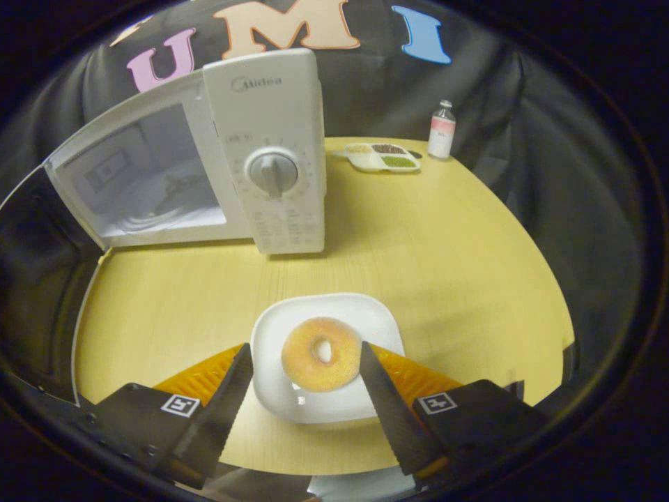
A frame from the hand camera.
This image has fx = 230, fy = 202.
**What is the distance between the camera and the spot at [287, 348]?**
0.18 metres.

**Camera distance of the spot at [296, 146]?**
0.15 metres.

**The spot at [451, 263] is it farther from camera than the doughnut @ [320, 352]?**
Yep.

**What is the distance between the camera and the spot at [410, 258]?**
0.27 metres.

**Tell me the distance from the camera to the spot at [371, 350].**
0.13 metres.

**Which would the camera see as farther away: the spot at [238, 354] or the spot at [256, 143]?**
The spot at [256, 143].

